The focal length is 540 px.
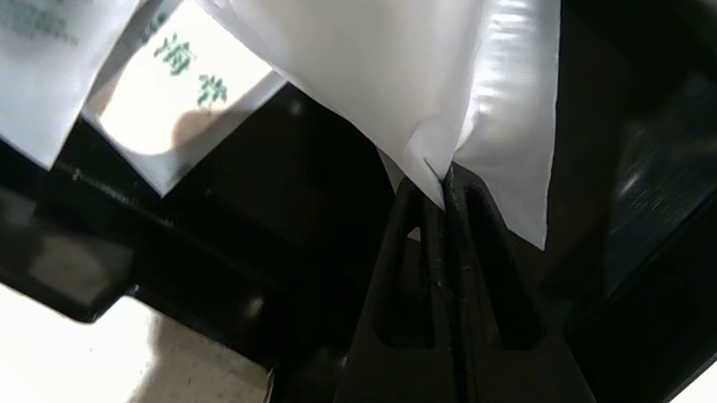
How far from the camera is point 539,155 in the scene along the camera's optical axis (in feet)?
0.457

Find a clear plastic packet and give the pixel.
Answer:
(378,28)

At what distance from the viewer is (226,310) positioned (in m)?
0.146

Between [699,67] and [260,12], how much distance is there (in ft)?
0.354

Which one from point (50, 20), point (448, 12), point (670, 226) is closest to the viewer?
point (50, 20)

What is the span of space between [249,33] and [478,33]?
0.175ft

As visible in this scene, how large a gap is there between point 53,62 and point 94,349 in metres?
0.117

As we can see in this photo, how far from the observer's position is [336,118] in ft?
0.491

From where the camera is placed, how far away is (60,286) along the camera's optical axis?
4.81 inches

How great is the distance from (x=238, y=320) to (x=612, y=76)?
4.59 inches

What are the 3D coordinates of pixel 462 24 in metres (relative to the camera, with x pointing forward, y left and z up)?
(0.126, -0.024, 0.041)

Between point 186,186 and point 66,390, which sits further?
point 66,390

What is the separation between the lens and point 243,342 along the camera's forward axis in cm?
14.1

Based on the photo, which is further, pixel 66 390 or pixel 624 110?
pixel 66 390

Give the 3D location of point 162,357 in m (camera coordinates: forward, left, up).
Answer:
(0.189, 0.067, -0.053)

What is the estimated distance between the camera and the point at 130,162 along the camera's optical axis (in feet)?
0.476

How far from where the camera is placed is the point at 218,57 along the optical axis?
0.133 m

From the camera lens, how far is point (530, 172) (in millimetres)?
141
